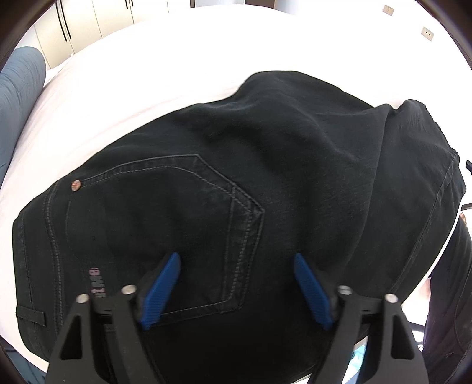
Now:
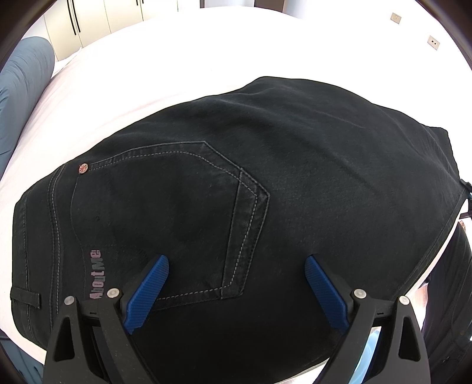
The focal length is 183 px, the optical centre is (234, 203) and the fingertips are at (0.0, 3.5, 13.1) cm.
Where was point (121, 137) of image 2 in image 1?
[113, 150]
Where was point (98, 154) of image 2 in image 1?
[91, 169]
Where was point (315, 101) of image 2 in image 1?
[308, 100]
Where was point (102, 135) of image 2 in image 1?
[95, 148]
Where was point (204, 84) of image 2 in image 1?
[198, 88]
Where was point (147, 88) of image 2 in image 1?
[139, 95]
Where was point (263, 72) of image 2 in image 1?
[255, 69]
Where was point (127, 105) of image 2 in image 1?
[119, 114]
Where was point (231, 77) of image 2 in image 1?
[222, 78]
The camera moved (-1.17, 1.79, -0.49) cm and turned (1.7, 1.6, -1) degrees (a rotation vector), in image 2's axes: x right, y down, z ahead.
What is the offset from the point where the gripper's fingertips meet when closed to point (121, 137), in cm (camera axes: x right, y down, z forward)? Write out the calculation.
In image 1: (113, 150)
Lens distortion: too large to triangulate
Depth ~ 14.0 cm
Right of the camera ~ -10.6 cm
Down from the camera ~ -6.2 cm
Offset = (right, down, depth) - fingertips = (-10.6, -6.2, 14.0) - (0.0, 3.5, 13.1) = (-10.6, -9.7, 0.9) cm
Between the fingers? no
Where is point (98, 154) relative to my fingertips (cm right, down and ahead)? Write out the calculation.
In image 1: (91, 169)
Lens distortion: too large to triangulate
Depth ~ 13.8 cm
Right of the camera ~ -13.4 cm
Down from the camera ~ -4.8 cm
Offset = (right, down, depth) - fingertips = (-13.4, -4.8, 13.8) - (0.0, 3.5, 13.1) = (-13.4, -8.3, 0.7) cm
Between the fingers? no
